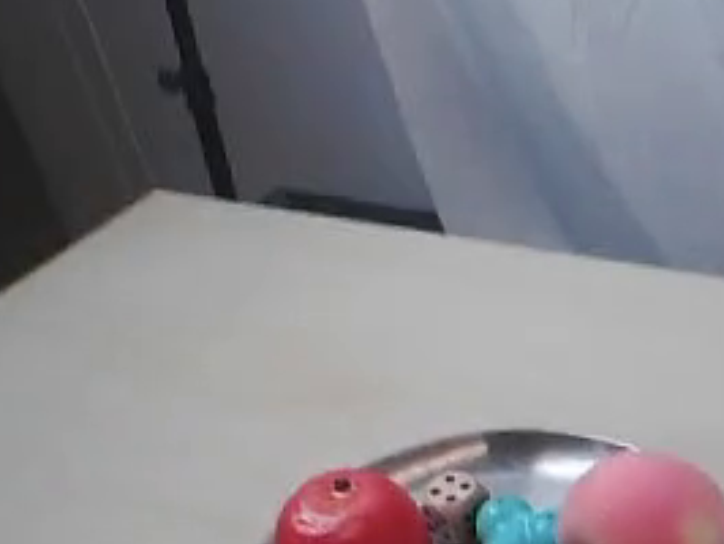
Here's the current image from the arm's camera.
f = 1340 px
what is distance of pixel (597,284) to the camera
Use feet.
3.0
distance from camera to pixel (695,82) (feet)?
3.3
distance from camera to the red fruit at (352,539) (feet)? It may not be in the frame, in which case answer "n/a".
2.1
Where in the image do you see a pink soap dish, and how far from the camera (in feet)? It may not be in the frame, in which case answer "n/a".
n/a
